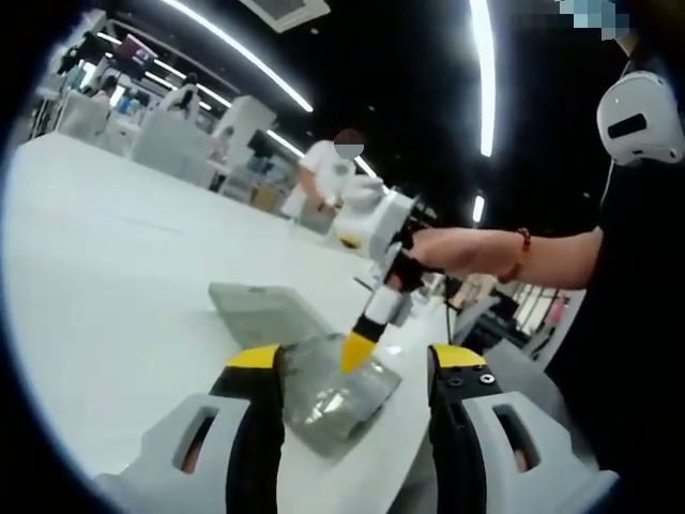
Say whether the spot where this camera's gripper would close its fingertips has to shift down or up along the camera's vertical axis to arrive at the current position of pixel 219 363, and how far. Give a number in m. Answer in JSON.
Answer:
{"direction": "down", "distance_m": 0.072}

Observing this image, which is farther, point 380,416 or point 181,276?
point 181,276

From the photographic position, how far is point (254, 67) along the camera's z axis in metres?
3.222

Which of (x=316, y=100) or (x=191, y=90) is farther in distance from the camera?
(x=316, y=100)

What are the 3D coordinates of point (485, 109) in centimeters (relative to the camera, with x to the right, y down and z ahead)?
(124.5, -129.8, 155.7)

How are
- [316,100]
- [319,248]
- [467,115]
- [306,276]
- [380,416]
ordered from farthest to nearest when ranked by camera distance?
[316,100], [467,115], [319,248], [306,276], [380,416]

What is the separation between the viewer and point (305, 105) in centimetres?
352.4

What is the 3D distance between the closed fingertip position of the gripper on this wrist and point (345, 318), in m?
0.388

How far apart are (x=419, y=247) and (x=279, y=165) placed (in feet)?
14.429

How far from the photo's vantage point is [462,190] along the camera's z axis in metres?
4.063

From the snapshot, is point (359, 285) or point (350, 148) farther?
point (350, 148)

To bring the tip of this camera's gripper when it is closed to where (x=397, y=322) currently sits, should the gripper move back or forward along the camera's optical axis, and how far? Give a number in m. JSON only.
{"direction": "forward", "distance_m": 0.084}

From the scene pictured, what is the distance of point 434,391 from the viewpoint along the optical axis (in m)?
0.076

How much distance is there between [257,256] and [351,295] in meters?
0.306

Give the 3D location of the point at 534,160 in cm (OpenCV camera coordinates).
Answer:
(242.1, -117.5, 211.2)

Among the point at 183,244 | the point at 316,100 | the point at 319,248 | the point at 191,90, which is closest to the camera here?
the point at 183,244

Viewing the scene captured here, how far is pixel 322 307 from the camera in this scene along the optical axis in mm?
490

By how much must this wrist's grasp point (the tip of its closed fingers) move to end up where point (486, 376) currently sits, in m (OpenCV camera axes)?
(0.057, 0.001, -0.055)

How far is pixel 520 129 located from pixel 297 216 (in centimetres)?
268.9

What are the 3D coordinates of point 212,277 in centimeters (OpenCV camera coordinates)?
(-23.8, 5.0, 33.3)

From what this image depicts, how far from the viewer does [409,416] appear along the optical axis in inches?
10.10

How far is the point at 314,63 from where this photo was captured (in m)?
2.690

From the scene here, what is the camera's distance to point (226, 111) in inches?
145.99

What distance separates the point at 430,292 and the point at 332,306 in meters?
0.947

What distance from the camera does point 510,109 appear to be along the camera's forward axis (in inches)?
67.74

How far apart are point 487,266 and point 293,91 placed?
4130mm

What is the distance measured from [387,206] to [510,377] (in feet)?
1.145
